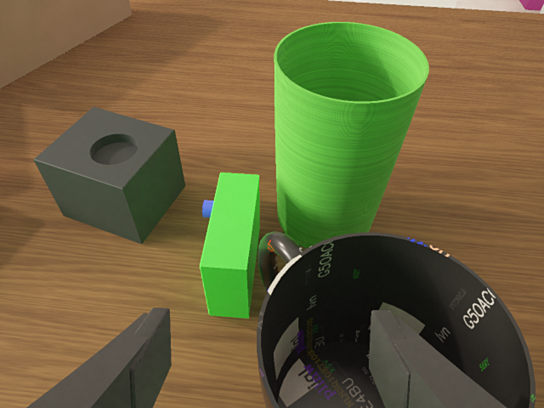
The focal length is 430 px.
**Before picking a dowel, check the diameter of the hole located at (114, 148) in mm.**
29 millimeters.

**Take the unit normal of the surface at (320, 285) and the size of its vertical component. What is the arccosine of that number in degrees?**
86°.

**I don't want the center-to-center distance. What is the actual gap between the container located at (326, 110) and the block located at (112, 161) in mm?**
70 millimeters.

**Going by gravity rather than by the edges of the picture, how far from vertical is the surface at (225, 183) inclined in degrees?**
90°.

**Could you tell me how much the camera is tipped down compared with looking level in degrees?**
48°.

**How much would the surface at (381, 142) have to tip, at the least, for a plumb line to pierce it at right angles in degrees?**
88°.

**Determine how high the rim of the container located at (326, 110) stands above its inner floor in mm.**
119 millimeters.

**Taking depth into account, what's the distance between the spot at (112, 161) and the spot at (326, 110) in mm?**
148 millimeters.

